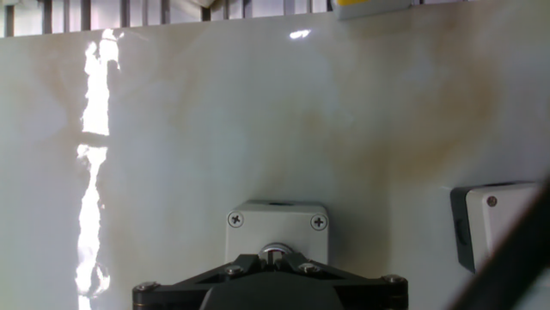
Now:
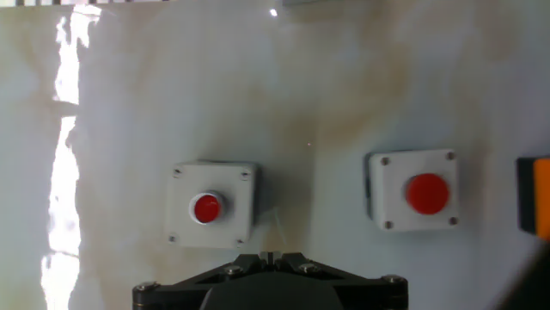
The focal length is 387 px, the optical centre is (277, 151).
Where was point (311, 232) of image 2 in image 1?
hidden
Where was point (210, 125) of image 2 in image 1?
[260, 157]
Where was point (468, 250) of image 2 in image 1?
out of view
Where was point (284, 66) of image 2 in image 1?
[342, 86]
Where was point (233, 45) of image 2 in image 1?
[283, 65]
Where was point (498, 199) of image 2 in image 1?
out of view
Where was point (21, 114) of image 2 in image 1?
[43, 154]
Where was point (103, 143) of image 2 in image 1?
[136, 183]
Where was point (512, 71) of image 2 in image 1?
out of view
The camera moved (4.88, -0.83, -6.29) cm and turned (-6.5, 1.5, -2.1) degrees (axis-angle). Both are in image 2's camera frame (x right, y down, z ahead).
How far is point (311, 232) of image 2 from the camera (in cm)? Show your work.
Same point in image 1: hidden, so can't triangulate
Depth ≈ 43.3 cm
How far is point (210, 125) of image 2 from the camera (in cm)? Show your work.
Same point in image 1: (260, 157)
Lens distortion: small
Corrected for the turn = (260, 157) rotated by (6.5, -1.5, 2.1) degrees = (250, 112)
Shift in x = 250 - 210 = 40 px
Pixels from centre = 250 - 277 = -27 px
Depth = (focal length · move right - pixels from centre · move ahead) / shift = (387 · 4.88 - (-27) · (-6.29)) / 40 = (1888.56 - 169.83) / 40 = 1718.73 / 40 = 43.0 cm
